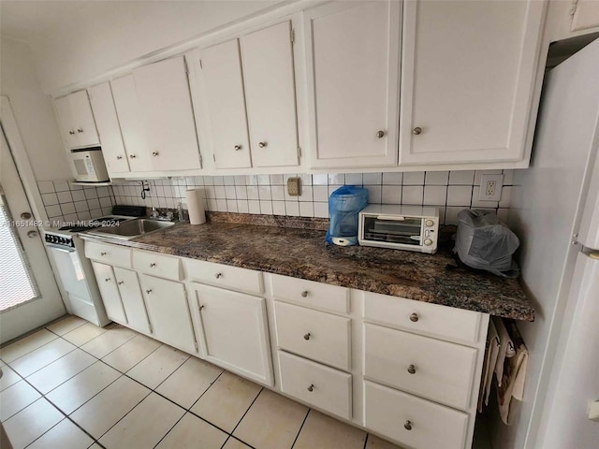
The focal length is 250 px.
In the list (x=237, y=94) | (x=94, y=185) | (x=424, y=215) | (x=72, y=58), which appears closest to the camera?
(x=424, y=215)

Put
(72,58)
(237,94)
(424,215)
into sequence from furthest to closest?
1. (72,58)
2. (237,94)
3. (424,215)

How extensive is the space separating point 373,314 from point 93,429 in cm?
176

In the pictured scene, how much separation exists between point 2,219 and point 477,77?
352 centimetres

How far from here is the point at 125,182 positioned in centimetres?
257

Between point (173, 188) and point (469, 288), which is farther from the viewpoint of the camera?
point (173, 188)

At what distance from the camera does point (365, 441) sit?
1301 millimetres

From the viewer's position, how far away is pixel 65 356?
204cm

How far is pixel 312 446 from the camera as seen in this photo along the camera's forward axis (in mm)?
1289

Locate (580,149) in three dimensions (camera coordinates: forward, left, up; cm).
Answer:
(65, -74, 20)

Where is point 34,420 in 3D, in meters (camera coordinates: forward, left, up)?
(1.53, 1.62, -1.20)

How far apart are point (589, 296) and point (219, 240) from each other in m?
1.62

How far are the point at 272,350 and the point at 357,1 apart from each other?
173cm

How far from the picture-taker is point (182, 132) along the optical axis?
1648 mm

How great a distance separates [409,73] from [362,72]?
19cm

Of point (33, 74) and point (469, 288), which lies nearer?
point (469, 288)

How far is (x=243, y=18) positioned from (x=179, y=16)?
0.44 metres

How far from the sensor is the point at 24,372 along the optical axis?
1904 mm

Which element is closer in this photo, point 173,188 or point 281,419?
point 281,419

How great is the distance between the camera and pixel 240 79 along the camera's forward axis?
137cm

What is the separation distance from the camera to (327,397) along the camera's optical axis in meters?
1.30

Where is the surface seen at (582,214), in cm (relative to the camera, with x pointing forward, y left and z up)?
(64, -73, 3)

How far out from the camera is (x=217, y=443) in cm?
133
